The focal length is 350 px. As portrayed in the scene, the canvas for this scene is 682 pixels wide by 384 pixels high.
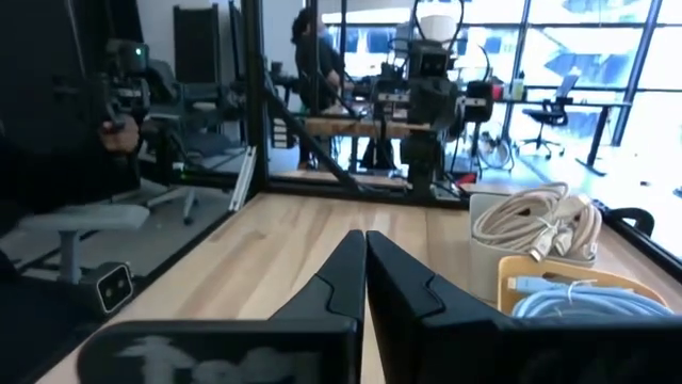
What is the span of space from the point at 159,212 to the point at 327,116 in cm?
166.7

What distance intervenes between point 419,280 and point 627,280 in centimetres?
40.5

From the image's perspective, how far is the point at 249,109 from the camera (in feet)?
2.469

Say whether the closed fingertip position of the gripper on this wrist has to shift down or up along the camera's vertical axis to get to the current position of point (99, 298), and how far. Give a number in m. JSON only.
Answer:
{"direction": "down", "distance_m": 0.101}

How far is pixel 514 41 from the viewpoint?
382.1 cm

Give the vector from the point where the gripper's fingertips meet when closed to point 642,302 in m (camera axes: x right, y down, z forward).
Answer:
(0.258, 0.079, 0.195)

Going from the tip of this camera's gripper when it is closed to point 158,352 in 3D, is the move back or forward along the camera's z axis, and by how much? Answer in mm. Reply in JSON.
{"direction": "back", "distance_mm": 74}

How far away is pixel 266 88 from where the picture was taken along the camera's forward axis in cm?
74.0

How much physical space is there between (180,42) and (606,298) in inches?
147.73

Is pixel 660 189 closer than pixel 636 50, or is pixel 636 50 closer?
pixel 660 189

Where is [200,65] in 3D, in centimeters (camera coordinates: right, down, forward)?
(-132.6, -121.4, 329.0)

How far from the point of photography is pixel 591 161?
3.669m

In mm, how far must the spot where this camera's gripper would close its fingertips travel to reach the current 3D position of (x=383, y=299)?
23

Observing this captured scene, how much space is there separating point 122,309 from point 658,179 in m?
4.382

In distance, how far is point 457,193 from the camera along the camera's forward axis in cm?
75.2

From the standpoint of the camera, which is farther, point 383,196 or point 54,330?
point 383,196

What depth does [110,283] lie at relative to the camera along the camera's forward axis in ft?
1.320

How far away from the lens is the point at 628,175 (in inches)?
133.33

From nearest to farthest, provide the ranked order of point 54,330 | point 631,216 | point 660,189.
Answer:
1. point 54,330
2. point 631,216
3. point 660,189

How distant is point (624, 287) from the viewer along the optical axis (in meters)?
0.355

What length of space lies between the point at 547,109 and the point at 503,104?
1.550 ft

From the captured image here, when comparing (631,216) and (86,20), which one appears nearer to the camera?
(631,216)

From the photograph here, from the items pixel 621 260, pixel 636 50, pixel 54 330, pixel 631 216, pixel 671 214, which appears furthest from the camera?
pixel 636 50

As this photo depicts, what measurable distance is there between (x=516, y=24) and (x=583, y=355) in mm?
4596

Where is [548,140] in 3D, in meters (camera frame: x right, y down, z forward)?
(2.353, -0.592, 3.877)

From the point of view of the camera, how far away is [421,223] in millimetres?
667

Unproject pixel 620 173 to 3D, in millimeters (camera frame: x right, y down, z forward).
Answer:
(2806, -195, 3419)
